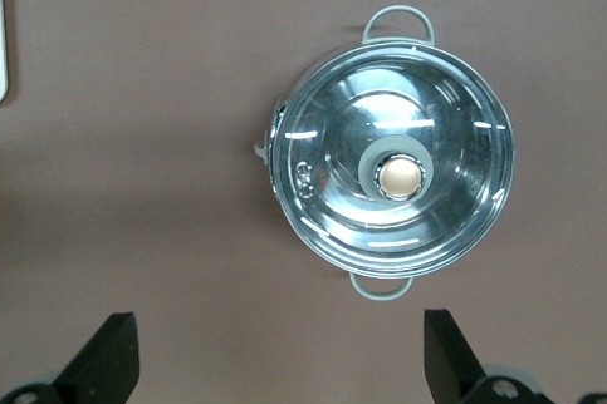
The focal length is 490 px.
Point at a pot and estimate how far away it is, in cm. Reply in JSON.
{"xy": [387, 152], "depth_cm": 44.4}
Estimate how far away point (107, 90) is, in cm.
60.6
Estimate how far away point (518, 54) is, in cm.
58.7
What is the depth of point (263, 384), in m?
0.665
